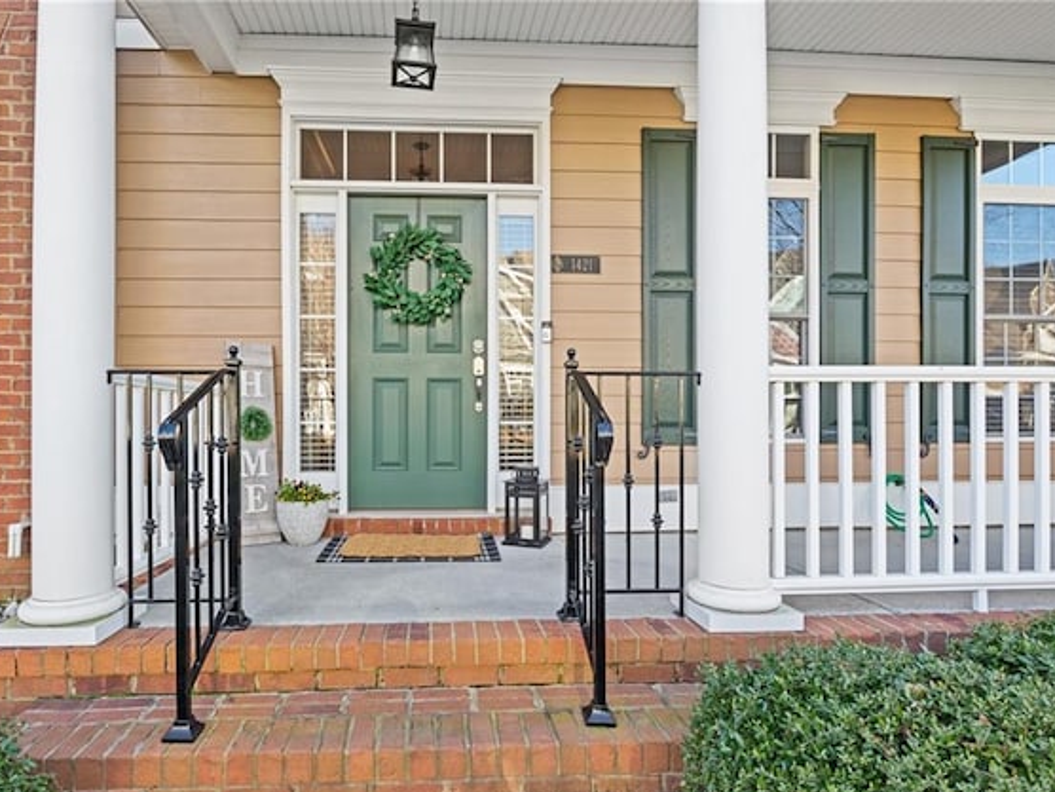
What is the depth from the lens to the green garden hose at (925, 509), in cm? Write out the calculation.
Opposite edges: (900, 473), (900, 531)
True size parallel to the image plane ≈ 32.1 cm
Size in pixels = 531 - 473 = 58 px
Focal length ≈ 670 px
Distance from the camera = focal length · true size / size in pixels = 670 · 32.1 / 58 = 370.8 cm
